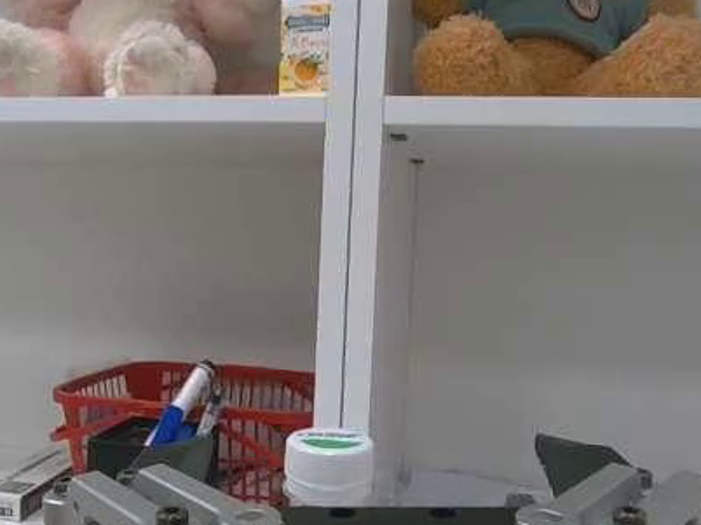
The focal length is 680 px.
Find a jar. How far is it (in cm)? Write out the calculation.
Location: (328, 466)
Edge pixels: (285, 466), (372, 466)
Apparent span = 372 − 285 = 87 px
Real span ≈ 3.1 cm
Depth = focal length × real span / apparent span = 680 × 3.1 / 87 = 24.2 cm
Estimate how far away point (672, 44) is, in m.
0.44
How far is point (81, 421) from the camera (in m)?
0.56
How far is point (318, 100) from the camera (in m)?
0.45
